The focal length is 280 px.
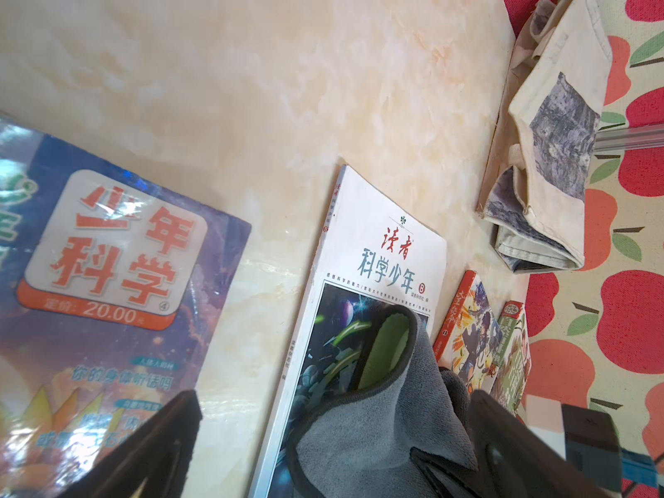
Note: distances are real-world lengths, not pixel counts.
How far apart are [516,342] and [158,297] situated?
572 mm

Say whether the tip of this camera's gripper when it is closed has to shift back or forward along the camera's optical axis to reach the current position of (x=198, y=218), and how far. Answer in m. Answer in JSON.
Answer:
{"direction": "forward", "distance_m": 0.036}

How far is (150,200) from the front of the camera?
123 mm

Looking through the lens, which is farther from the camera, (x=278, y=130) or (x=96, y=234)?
(x=278, y=130)

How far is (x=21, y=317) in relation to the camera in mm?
103

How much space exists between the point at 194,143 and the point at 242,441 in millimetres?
171

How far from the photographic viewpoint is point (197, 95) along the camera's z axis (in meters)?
0.14

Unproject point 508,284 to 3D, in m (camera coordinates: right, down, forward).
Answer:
(0.339, 0.064, 0.532)

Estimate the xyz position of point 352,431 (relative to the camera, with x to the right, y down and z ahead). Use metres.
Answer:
(0.015, 0.126, 0.207)

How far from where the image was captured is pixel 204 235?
13.3 cm

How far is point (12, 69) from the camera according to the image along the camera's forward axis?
103mm

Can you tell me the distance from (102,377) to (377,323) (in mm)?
191

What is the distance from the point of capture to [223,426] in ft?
0.56

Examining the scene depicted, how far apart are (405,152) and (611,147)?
2.280 feet

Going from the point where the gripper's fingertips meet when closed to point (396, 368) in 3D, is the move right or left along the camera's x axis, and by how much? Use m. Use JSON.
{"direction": "right", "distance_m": 0.048}

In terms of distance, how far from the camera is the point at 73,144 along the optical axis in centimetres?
11.5

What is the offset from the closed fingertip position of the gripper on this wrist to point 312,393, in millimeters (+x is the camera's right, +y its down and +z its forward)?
(-15, 52, 114)

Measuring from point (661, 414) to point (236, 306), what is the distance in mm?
773

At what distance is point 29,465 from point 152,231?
0.09 meters

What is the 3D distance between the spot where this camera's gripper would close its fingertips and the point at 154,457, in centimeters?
5.2

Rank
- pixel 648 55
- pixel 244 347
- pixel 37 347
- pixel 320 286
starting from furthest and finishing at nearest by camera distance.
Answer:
pixel 648 55 > pixel 320 286 > pixel 244 347 > pixel 37 347

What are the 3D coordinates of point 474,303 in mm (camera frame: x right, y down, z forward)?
(197, 70, 383)

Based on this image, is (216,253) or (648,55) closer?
(216,253)

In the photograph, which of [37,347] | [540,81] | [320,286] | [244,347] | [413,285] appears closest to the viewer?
[37,347]

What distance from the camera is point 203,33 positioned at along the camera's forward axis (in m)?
0.14

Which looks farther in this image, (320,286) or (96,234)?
(320,286)

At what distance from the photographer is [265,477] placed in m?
0.19
